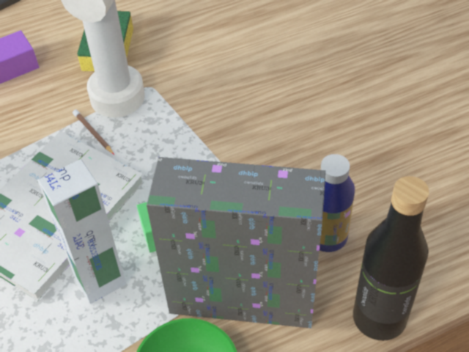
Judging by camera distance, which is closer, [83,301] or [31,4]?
[83,301]

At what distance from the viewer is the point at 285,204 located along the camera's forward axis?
682mm

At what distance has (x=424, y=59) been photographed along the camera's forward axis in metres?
1.088

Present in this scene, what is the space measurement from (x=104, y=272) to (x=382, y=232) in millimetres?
311

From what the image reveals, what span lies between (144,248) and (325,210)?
22.4 centimetres

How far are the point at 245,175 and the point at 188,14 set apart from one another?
1.737 ft

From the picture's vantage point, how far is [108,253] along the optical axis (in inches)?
32.03

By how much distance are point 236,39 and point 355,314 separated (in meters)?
0.478

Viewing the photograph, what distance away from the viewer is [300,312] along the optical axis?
807 mm

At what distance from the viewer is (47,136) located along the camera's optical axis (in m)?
1.020

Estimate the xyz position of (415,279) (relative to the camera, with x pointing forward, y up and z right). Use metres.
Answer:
(0.730, -0.098, 0.173)

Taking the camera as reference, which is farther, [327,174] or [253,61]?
[253,61]

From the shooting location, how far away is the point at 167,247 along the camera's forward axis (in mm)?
740

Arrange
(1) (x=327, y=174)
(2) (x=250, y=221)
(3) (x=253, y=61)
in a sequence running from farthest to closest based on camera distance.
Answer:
(3) (x=253, y=61) → (1) (x=327, y=174) → (2) (x=250, y=221)

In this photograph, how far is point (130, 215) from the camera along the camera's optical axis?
3.070ft

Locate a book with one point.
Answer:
(31, 219)

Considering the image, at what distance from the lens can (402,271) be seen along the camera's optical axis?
28.07 inches

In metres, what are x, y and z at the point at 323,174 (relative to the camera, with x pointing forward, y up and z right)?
(0.702, 0.002, 0.082)
